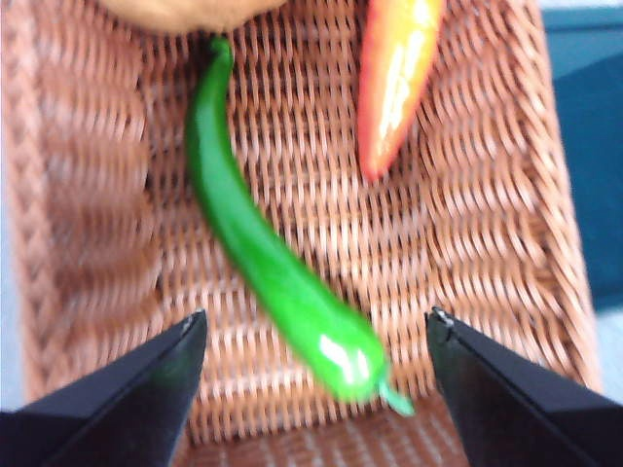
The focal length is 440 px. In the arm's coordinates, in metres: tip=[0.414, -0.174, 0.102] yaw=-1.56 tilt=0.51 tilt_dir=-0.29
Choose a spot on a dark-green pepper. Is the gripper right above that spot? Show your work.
Dark-green pepper: pixel (329, 336)
Spot straight below the gripper: (301, 315)
Offset right in the image ≈ 0.011 m
Offset up in the image ≈ -0.008 m
Image right, in the arm's axes = (cos(yaw), sin(yaw)) = (cos(-1.56), sin(-1.56)) = (0.011, -1.000)
Image up, in the arm's axes = (-sin(yaw), cos(yaw)) = (1.000, 0.011)
Move = offset right × image right + offset up × image up = 0.011 × (0.011, -1.000) + (-0.008) × (1.000, 0.011) = (-0.008, -0.011) m
New position = tip + move = (0.414, -0.174) + (-0.008, -0.011) = (0.406, -0.185) m
Distance to move = √((-0.008)² + (-0.011)²) = 0.014 m
Lined up (within 0.02 m)? 0.014 < 0.02, so yes
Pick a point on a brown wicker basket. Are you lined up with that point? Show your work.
Brown wicker basket: pixel (468, 231)
Spot straight below the gripper: (301, 315)
Offset right in the image ≈ 0.081 m
Offset up in the image ≈ 0.037 m
Image right, in the arm's axes = (cos(yaw), sin(yaw)) = (cos(-1.56), sin(-1.56)) = (0.011, -1.000)
Image up, in the arm's axes = (-sin(yaw), cos(yaw)) = (1.000, 0.011)
Move = offset right × image right + offset up × image up = 0.081 × (0.011, -1.000) + 0.037 × (1.000, 0.011) = (0.038, -0.081) m
New position = tip + move = (0.414, -0.174) + (0.038, -0.081) = (0.452, -0.255) m
Distance to move = √(0.038² + (-0.081)²) = 0.089 m
Lined up (within 0.02 m)? 0.089 ≥ 0.02, so no
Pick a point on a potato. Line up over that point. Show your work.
Potato: pixel (161, 15)
Spot straight below the gripper: (301, 315)
Offset right in the image ≈ -0.058 m
Offset up in the image ≈ 0.125 m
Image right, in the arm's axes = (cos(yaw), sin(yaw)) = (cos(-1.56), sin(-1.56)) = (0.011, -1.000)
Image up, in the arm's axes = (-sin(yaw), cos(yaw)) = (1.000, 0.011)
Move = offset right × image right + offset up × image up = -0.058 × (0.011, -1.000) + 0.125 × (1.000, 0.011) = (0.124, 0.059) m
New position = tip + move = (0.414, -0.174) + (0.124, 0.059) = (0.538, -0.115) m
Distance to move = √(0.124² + 0.059²) = 0.137 m
Already lined up (within 0.02 m)? 0.137 ≥ 0.02, so no
